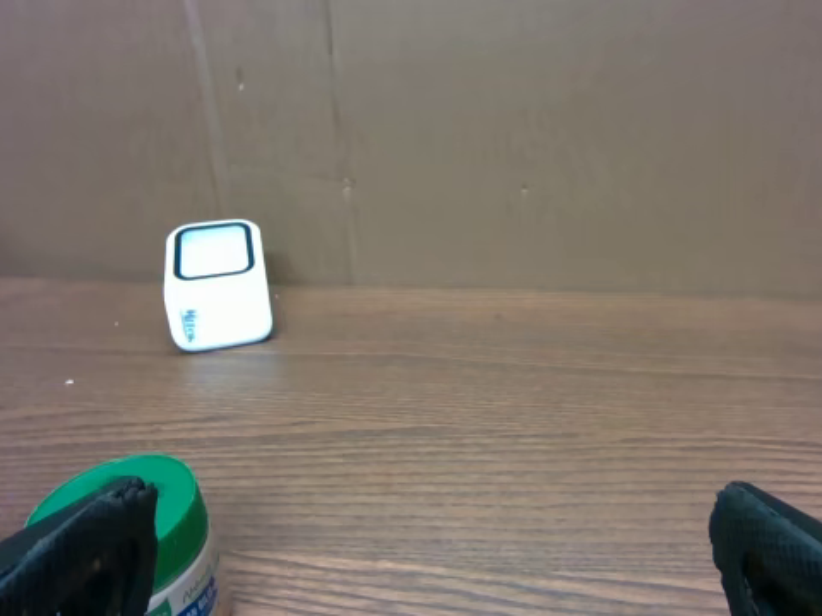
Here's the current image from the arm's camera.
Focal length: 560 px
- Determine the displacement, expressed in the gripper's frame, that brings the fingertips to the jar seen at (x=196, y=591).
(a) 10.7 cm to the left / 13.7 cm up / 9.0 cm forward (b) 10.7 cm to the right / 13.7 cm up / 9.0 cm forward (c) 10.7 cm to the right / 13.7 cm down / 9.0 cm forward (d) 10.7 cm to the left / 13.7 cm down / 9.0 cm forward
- (d)
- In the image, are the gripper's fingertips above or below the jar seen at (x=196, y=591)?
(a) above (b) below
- (a)
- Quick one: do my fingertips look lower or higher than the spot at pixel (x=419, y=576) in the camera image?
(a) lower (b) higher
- (b)
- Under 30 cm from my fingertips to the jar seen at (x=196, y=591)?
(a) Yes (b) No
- (a)
